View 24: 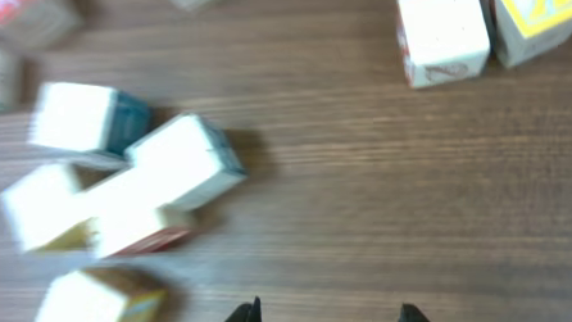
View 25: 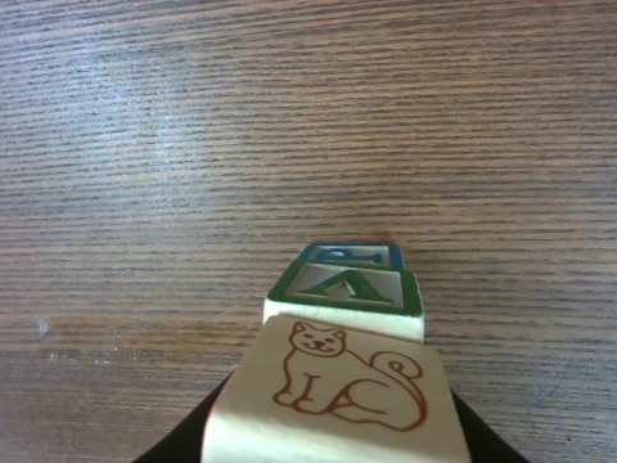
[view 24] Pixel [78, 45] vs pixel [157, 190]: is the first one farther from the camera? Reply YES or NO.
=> YES
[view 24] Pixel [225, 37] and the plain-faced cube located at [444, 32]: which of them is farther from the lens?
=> pixel [225, 37]
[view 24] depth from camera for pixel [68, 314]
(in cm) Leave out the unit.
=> 18.2
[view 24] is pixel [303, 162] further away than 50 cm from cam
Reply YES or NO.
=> NO
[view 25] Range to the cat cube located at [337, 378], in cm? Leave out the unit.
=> 6.7
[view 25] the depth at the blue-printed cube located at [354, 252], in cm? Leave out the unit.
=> 12.2
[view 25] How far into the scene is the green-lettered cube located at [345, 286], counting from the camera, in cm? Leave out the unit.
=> 9.5
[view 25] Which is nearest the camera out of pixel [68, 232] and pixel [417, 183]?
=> pixel [417, 183]
